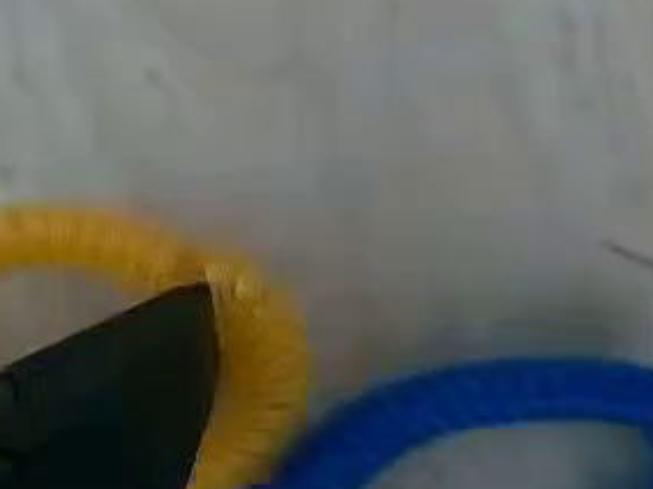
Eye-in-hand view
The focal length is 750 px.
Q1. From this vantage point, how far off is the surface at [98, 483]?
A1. It's about 2.7 inches away.

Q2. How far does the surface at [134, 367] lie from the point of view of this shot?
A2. I'd say 3.1 inches.

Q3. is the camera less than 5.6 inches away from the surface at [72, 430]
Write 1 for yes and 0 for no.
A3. 1

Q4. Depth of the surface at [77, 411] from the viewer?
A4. Somewhere near 2.8 inches.

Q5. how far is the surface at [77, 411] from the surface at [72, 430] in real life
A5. About 0.1 inches apart.

